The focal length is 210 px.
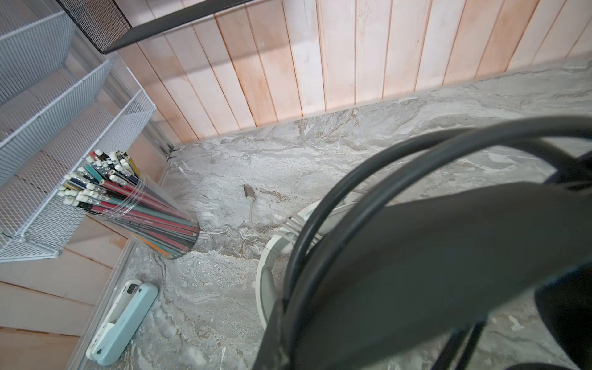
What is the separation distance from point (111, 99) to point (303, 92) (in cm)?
45.4

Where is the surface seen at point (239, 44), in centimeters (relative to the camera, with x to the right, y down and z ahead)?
(-11.1, -30.0, 45.8)

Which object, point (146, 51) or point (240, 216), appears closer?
point (240, 216)

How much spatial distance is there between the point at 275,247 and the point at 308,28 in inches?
16.73

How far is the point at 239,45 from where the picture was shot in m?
0.459

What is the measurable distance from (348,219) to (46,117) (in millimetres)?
414

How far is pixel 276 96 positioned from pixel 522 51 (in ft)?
1.857

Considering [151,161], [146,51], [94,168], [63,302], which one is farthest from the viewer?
[151,161]

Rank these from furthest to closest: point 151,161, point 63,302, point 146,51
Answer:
point 151,161 > point 146,51 > point 63,302

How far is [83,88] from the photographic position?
0.340 meters

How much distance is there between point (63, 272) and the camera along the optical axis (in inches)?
14.91

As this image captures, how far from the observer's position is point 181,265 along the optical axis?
0.374 meters

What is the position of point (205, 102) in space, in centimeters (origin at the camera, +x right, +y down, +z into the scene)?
(-22.4, -21.8, 55.3)

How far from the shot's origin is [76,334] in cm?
38.5

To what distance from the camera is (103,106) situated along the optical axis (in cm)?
47.0

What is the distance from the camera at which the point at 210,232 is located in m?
0.401

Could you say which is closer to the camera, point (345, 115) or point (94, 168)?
point (94, 168)

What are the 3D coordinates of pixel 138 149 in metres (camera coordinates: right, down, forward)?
(-0.397, -0.101, 0.544)

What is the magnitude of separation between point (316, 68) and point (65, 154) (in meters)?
0.544

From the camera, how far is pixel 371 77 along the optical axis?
1.660 feet

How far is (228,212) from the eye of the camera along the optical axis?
417 mm

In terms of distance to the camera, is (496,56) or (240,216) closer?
(240,216)

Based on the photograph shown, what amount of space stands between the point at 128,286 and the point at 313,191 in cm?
35.1
